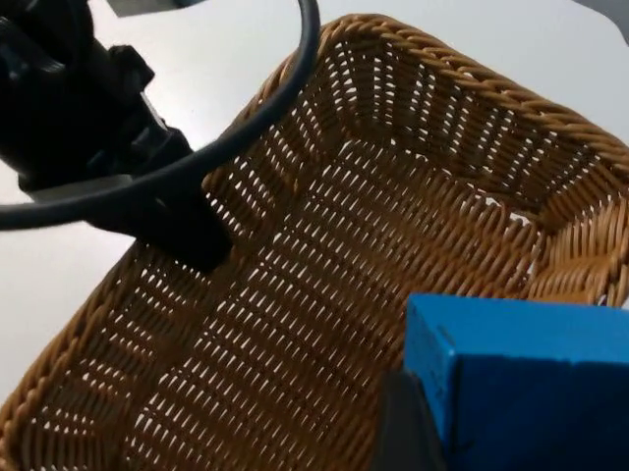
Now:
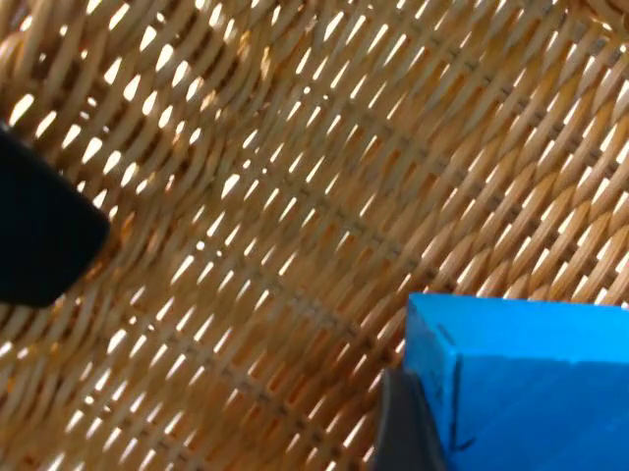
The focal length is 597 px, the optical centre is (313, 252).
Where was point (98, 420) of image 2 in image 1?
[211, 342]
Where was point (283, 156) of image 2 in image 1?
[302, 224]
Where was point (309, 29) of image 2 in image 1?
[315, 172]
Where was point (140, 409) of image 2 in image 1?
[230, 338]
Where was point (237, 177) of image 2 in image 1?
[280, 234]
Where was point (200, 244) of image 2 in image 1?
[262, 263]
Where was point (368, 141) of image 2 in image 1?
[340, 220]
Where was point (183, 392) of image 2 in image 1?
[251, 331]
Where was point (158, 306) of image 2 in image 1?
[241, 290]
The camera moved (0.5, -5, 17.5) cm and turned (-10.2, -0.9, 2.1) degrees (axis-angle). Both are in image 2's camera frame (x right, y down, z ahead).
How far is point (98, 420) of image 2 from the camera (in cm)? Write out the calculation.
In image 1: (211, 342)
Lens distortion: small
Corrected for the turn = (211, 342) rotated by (10.2, 0.9, -2.1) degrees = (223, 238)
Disparity in y = 238 - 420 = -182 px
Pixels from centre = 238 - 252 = -14 px
Depth = (focal length * move down - pixels from centre * move ahead) / disparity = (597 * (-5) - (-14) * 17.5) / (-182) = (-2985 - (-245)) / (-182) = -2740 / (-182) = 15.1 cm
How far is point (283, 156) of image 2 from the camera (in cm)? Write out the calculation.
In image 1: (302, 224)
Lens distortion: small
Corrected for the turn = (302, 224) rotated by (10.2, 0.9, -2.1) degrees = (308, 116)
Disparity in y = 116 - 156 = -40 px
Pixels from centre = 116 - 252 = -136 px
Depth = (focal length * move down - pixels from centre * move ahead) / disparity = (597 * (-5) - (-136) * 17.5) / (-40) = (-2985 - (-2380)) / (-40) = -605 / (-40) = 15.1 cm
